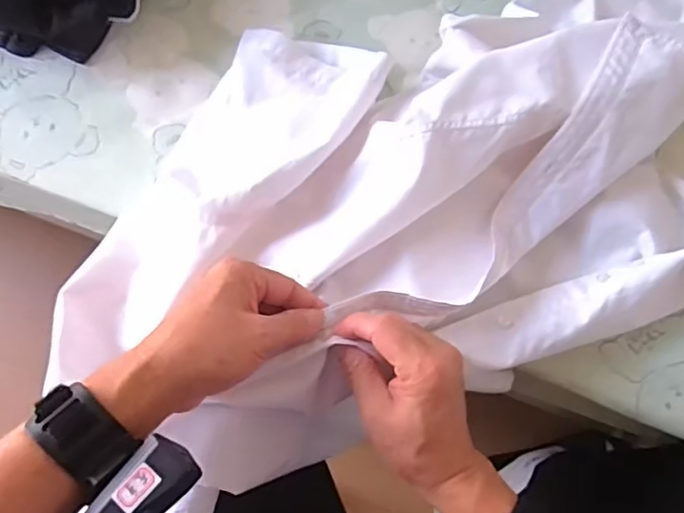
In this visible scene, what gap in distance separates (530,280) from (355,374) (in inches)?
7.53

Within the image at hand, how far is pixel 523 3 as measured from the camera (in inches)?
22.52

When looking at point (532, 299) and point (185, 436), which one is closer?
point (185, 436)

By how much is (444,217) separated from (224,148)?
0.638 ft

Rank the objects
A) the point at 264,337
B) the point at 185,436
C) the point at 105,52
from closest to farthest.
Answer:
the point at 264,337 → the point at 185,436 → the point at 105,52

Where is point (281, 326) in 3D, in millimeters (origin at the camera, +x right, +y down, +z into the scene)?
(-39, 48, 396)

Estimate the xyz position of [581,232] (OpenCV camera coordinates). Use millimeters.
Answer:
(209, -20, 515)

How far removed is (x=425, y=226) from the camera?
0.49 m

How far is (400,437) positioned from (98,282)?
0.899 ft

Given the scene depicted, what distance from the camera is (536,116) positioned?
47.6 cm

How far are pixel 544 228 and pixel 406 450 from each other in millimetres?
232

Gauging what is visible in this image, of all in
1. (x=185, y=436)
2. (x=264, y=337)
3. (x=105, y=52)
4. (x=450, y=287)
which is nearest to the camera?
(x=264, y=337)

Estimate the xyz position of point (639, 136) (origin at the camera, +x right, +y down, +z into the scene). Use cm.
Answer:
(24.8, -9.8, 49.6)

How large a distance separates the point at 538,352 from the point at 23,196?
0.59 metres

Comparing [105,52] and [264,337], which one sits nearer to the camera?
[264,337]

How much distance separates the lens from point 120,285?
49.5 cm

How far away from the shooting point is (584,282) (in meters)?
0.50

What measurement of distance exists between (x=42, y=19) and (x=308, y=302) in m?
0.35

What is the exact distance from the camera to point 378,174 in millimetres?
478

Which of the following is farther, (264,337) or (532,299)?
(532,299)

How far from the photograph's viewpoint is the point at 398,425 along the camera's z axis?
387 millimetres

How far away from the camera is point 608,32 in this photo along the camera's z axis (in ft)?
1.65

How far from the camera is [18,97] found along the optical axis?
22.63 inches
